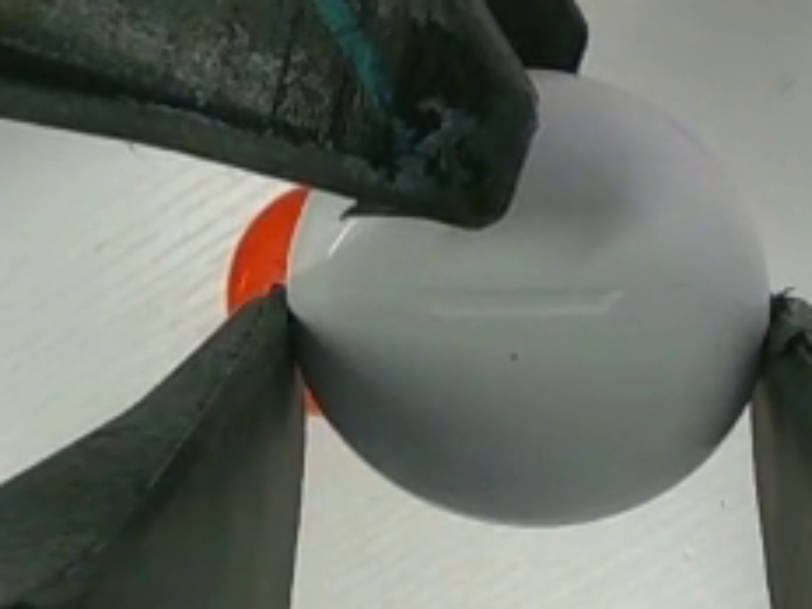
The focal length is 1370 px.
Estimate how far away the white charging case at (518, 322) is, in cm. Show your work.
Real size: about 4.7 cm
Edge pixels: (326, 419), (743, 211)
Size in the image = sqrt((743 - 326)^2 + (419 - 211)^2) = 466 px
Depth = focal length * real size / size in the image = 1370 * 4.7 / 466 = 13.8 cm
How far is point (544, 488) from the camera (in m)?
0.135
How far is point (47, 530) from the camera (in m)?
0.084
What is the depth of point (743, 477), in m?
0.272
